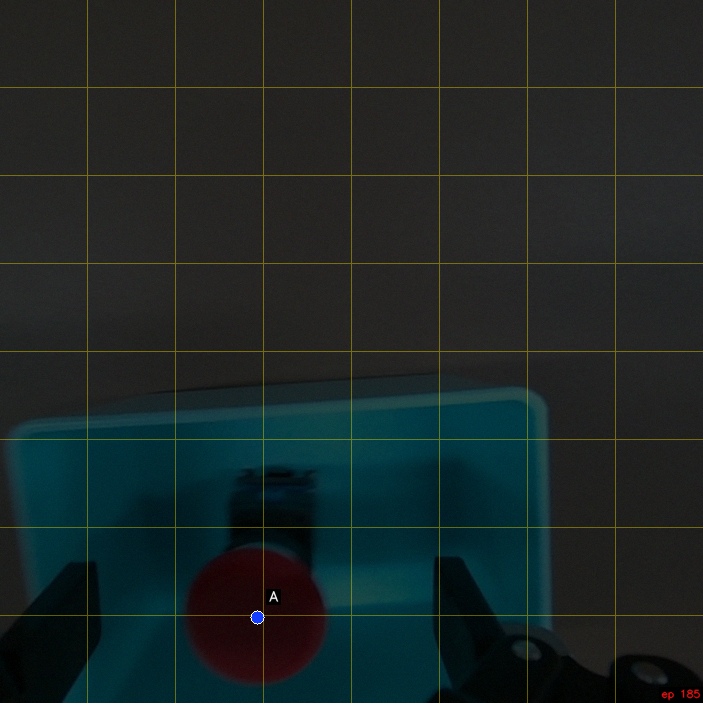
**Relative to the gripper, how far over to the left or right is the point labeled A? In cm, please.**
left: 0.2cm

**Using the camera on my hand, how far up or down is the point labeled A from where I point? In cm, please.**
down: 0.2cm

